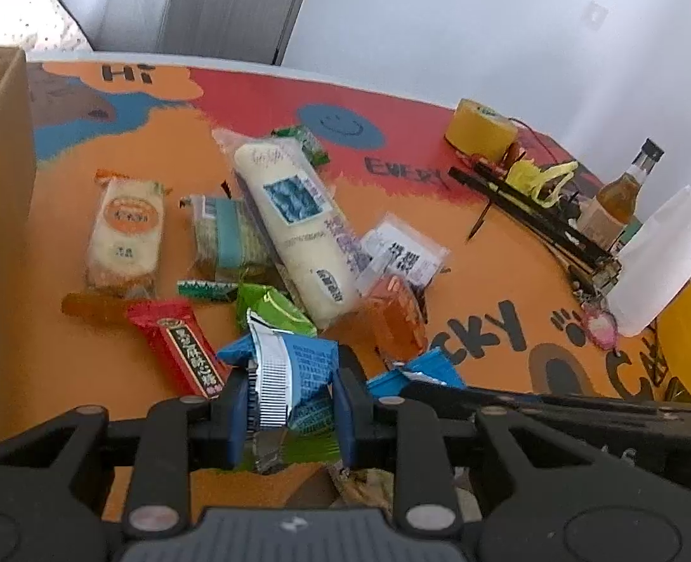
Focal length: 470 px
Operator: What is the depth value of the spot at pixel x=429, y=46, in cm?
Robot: 116.3 cm
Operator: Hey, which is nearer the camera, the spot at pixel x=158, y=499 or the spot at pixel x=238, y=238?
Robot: The spot at pixel x=158, y=499
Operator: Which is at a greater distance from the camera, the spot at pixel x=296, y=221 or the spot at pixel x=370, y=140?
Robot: The spot at pixel x=370, y=140
